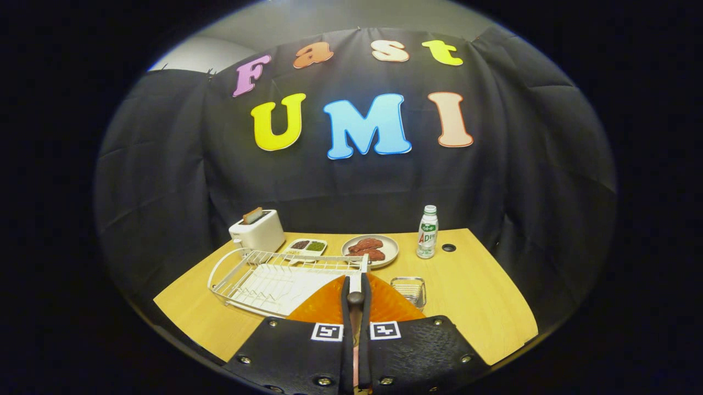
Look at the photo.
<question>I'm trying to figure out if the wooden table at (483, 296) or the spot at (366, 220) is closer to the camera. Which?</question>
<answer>wooden table at (483, 296)</answer>
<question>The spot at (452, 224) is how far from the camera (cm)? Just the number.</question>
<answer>74.7</answer>
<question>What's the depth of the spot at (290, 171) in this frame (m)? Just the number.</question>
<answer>0.782</answer>
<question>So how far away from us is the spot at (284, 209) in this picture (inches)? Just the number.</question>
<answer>33.2</answer>
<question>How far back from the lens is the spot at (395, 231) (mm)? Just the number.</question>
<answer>791</answer>
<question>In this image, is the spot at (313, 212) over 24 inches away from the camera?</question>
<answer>Yep.</answer>
